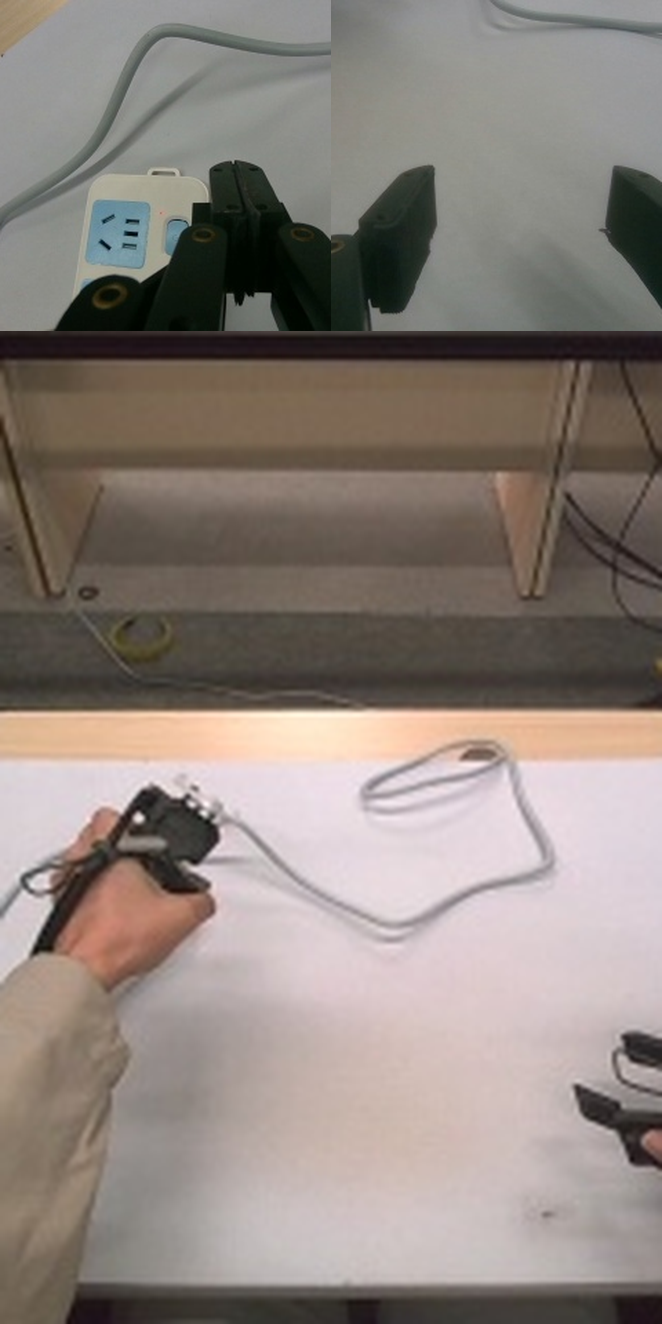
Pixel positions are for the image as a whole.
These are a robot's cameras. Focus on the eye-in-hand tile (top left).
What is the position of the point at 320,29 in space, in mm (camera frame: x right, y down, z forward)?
(101, -89, 183)

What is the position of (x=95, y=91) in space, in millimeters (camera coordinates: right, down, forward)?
(-50, -55, 231)

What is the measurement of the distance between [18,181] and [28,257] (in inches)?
2.18

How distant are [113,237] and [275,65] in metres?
0.145

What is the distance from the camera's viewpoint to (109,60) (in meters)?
0.234

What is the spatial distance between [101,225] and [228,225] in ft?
0.347

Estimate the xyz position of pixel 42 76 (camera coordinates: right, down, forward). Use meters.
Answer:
(-0.096, -0.070, 0.253)

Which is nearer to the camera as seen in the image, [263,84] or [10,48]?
[263,84]

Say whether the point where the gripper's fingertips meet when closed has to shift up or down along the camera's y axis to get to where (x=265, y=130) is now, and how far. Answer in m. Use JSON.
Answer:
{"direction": "up", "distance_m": 0.029}

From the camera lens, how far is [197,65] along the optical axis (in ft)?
0.677

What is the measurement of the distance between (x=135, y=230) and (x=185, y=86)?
0.104 m

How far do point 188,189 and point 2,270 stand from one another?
0.490ft

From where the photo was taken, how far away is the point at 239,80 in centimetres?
19.3

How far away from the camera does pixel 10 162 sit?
0.793 feet

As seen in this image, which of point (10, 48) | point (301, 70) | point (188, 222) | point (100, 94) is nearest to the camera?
point (188, 222)

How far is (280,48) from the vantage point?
170 millimetres

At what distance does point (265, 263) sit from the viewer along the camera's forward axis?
0.250 ft

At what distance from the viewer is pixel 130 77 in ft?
0.585

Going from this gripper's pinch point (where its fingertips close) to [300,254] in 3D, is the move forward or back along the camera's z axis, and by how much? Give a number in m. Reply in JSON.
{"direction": "back", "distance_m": 0.050}

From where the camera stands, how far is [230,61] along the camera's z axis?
0.199 m

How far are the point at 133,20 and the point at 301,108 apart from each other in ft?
0.479

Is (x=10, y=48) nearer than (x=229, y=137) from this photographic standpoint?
No

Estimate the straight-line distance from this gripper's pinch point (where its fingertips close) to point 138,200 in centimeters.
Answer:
6.9

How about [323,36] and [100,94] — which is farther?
[100,94]

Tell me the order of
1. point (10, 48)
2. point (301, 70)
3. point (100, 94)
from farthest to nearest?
point (10, 48), point (100, 94), point (301, 70)

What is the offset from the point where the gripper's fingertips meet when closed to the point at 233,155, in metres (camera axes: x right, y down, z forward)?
(0.016, -0.014, 0.072)

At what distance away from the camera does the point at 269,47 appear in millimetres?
170
